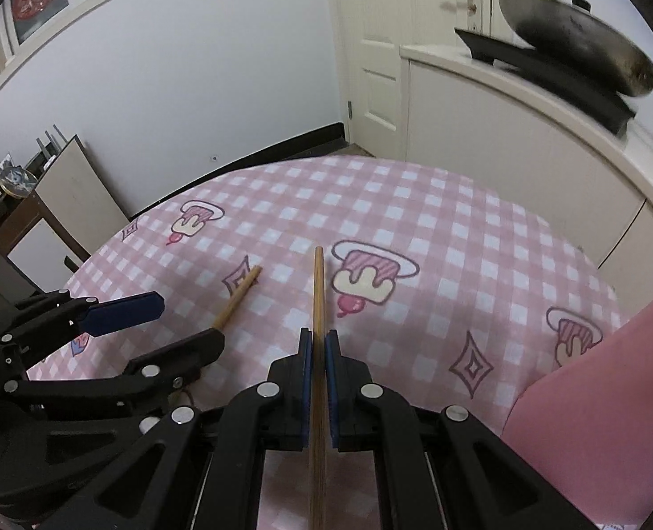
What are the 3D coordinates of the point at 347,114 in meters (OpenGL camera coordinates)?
(0.130, 0.873, -1.421)

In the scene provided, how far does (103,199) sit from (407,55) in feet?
4.317

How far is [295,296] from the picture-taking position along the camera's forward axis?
0.513ft

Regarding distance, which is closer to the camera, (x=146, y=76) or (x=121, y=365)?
(x=121, y=365)

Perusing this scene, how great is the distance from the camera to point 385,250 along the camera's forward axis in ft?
0.553

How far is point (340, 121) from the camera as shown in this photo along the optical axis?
4.997ft

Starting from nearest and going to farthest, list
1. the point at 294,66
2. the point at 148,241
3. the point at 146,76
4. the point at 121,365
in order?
the point at 121,365 < the point at 148,241 < the point at 146,76 < the point at 294,66

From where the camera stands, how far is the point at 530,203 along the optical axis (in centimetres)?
27.5

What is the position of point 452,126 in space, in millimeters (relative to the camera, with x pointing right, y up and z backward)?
(185, 203, -337)

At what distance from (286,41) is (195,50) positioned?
453 mm

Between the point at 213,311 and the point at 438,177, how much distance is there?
0.650 feet

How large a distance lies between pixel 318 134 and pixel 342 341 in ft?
5.270

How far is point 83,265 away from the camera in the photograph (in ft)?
0.663

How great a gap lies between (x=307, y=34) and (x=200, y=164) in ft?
2.983

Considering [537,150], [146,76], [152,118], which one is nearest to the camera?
[537,150]

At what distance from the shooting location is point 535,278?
0.466 ft

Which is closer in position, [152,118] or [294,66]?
[152,118]

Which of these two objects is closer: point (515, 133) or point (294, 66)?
point (515, 133)

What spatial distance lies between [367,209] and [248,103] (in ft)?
4.426

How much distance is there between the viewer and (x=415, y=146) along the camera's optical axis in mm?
435

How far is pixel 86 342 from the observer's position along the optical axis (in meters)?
0.148

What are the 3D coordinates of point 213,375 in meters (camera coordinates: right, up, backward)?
(-0.060, -0.060, -0.131)

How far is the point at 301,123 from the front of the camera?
143.2cm
